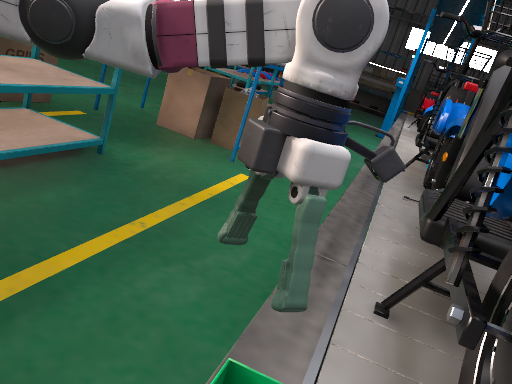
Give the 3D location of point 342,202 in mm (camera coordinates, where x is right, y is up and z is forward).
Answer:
(329, -40, 1856)

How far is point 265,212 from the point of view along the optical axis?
9.605 feet

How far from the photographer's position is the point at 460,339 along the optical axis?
592 millimetres

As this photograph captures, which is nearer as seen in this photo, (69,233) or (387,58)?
(69,233)

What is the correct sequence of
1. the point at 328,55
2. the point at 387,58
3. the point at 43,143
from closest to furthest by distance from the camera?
the point at 328,55, the point at 43,143, the point at 387,58

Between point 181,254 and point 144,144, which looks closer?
point 181,254

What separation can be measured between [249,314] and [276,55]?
4.774 feet

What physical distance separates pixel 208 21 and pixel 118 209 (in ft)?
6.544

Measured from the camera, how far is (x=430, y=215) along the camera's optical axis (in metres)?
1.017

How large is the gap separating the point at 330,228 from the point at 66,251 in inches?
38.41

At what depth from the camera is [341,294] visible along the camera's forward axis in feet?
3.512

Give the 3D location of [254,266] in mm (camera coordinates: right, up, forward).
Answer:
(-7, -330, 2162)

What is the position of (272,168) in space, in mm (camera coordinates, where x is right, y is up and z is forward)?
(13, 18, 381)

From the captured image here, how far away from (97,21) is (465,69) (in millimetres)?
3418

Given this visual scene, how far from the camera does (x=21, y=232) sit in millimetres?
1826

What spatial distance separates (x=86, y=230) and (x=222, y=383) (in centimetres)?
148.6

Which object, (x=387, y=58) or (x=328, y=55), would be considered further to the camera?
(x=387, y=58)

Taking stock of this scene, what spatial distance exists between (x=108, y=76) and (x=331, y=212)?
5235 mm

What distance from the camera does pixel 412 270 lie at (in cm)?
136.2

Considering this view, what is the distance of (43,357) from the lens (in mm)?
1257

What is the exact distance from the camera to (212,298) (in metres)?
1.792

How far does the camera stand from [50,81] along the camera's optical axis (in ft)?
8.246

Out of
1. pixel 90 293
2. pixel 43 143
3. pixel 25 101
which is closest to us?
pixel 90 293
